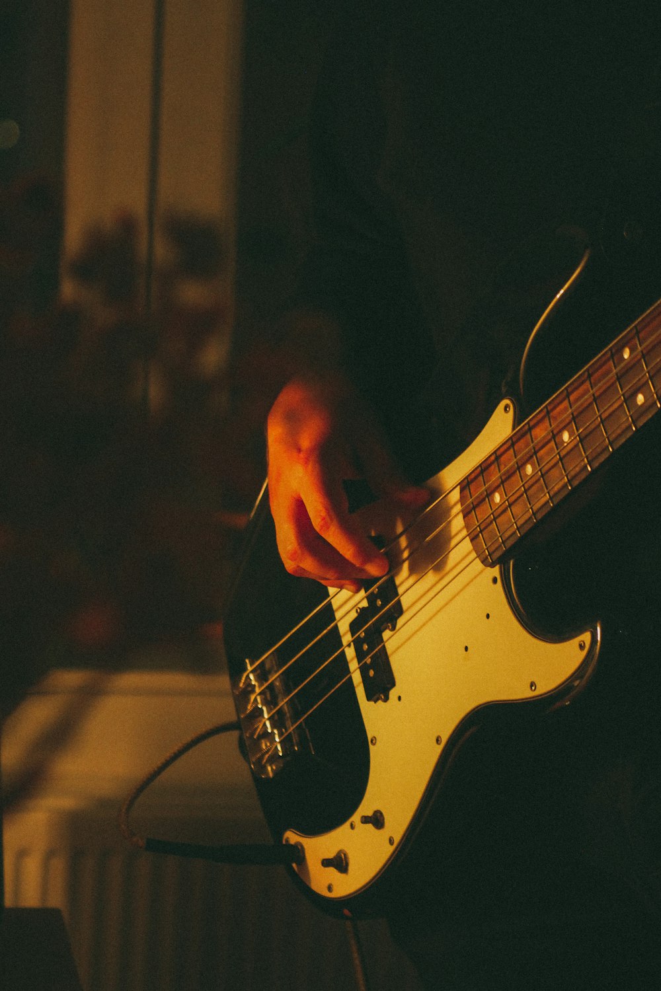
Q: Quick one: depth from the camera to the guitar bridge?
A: 84 centimeters
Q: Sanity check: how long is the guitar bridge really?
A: 8 centimeters
